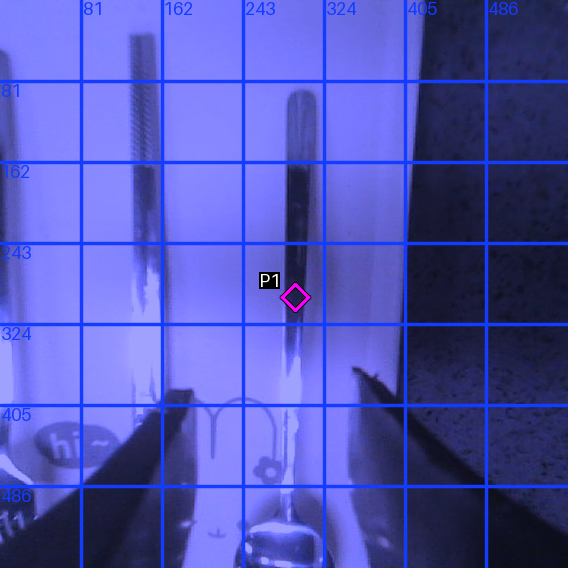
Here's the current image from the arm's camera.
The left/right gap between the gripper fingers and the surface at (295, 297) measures 0.7 cm to the right.
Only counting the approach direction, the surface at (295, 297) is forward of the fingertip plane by 8.6 cm.
